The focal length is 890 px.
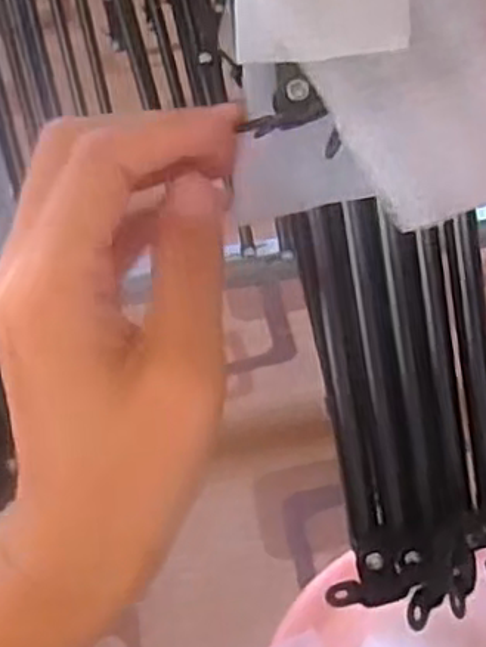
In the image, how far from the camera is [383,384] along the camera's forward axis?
0.275 m

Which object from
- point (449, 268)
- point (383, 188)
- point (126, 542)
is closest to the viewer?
point (383, 188)

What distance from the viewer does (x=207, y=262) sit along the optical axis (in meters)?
0.230

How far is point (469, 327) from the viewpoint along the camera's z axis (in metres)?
0.271

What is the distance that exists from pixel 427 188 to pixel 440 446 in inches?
4.33

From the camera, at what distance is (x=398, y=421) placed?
279 mm

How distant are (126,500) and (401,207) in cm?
9.7

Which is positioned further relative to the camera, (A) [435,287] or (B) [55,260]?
(A) [435,287]

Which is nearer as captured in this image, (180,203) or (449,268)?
(180,203)

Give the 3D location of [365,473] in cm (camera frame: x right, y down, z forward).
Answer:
(3.9, 4.7, 28.5)

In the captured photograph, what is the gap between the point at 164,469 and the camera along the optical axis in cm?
22.2

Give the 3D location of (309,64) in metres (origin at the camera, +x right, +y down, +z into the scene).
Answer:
(0.016, -0.063, 0.214)

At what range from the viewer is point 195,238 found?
22.9 centimetres

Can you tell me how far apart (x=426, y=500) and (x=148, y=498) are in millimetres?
103

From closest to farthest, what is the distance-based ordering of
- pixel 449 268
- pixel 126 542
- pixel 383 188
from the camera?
pixel 383 188 < pixel 126 542 < pixel 449 268

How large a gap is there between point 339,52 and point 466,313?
0.319 ft

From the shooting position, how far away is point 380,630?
86.8cm

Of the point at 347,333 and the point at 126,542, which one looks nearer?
the point at 126,542

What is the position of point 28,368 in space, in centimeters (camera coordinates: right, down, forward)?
(-5.0, 1.0, 21.6)

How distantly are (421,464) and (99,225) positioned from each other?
13.4cm

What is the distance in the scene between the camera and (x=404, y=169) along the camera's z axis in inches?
8.01

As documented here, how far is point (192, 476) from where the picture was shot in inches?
8.90

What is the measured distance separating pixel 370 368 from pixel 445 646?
68.0 centimetres
